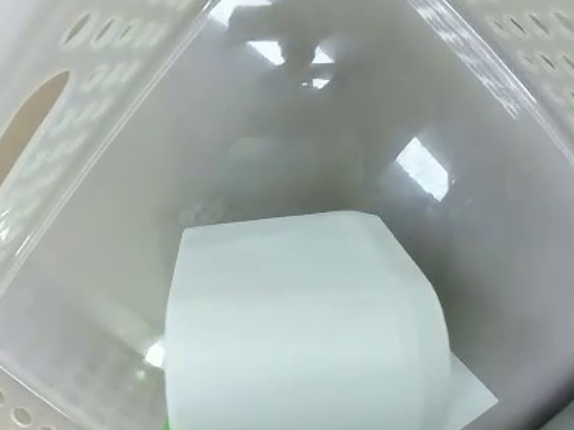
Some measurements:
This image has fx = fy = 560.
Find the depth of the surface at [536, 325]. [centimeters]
About 18.0cm

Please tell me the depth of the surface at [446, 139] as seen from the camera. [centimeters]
About 15.8cm

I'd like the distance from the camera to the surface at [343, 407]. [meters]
About 0.093m

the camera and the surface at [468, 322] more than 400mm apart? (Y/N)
N

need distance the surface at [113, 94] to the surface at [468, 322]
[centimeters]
About 13.3cm

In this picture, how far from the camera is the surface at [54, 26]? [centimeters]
About 8.7cm

